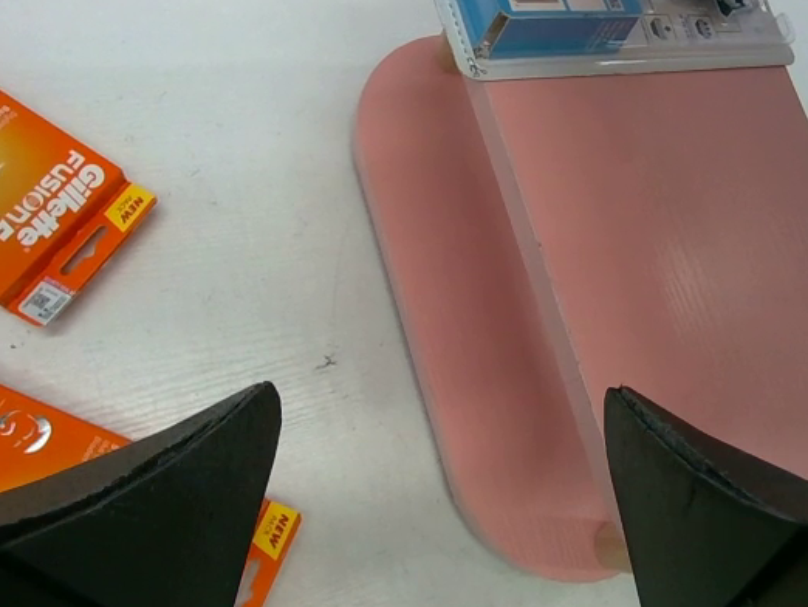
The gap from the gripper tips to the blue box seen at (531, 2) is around 16.9 cm.
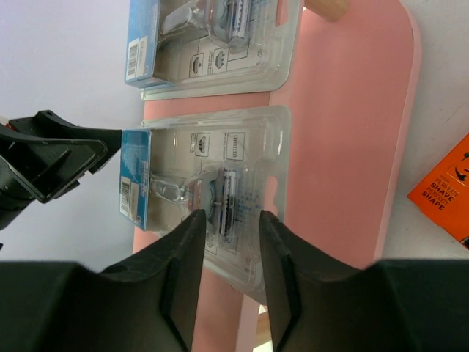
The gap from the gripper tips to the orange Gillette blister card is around 18.9 cm.
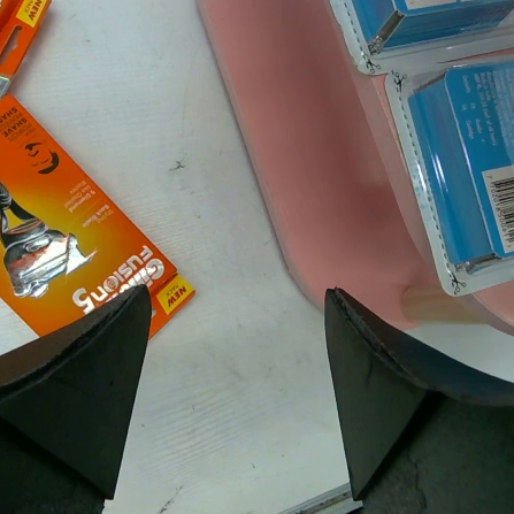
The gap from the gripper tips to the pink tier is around 26.5 cm.
